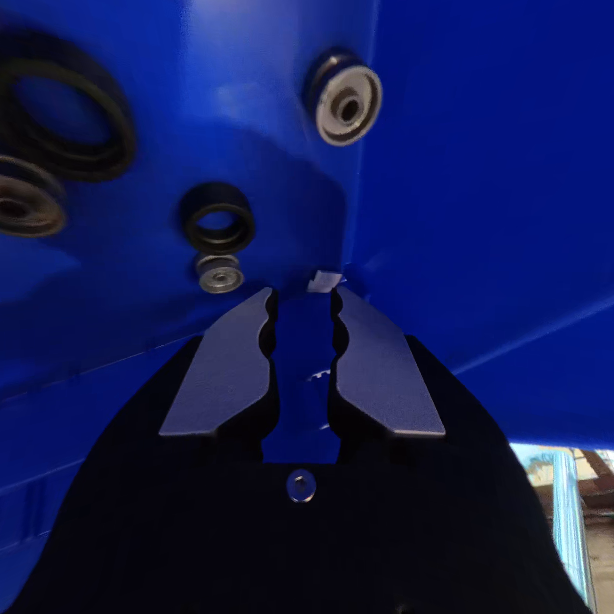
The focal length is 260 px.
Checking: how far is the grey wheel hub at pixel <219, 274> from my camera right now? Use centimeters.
10.5 centimeters
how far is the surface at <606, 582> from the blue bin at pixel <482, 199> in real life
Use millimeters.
5244 millimeters
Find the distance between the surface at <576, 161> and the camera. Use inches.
1.6 inches
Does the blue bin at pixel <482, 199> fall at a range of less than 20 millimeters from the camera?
no
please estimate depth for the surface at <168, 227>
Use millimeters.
89 millimeters
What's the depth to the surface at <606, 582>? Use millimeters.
2827 millimeters
